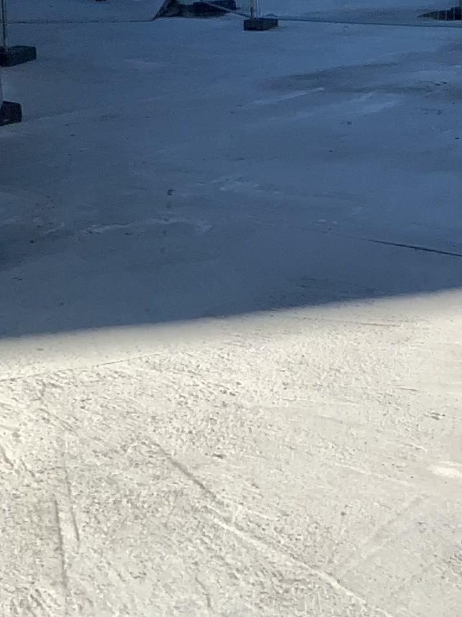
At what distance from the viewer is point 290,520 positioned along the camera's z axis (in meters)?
2.58

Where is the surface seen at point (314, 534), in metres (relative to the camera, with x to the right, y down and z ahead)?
(0.20, 0.53, 2.51)

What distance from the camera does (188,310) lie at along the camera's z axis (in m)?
3.88

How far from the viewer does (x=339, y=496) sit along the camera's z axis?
2661mm

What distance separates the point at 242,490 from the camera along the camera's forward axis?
107 inches

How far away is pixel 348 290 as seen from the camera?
3.97 m

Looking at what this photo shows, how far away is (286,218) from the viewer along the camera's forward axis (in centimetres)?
482

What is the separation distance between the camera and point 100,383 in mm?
3337

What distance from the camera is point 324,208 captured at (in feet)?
16.1

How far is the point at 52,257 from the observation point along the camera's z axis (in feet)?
14.9
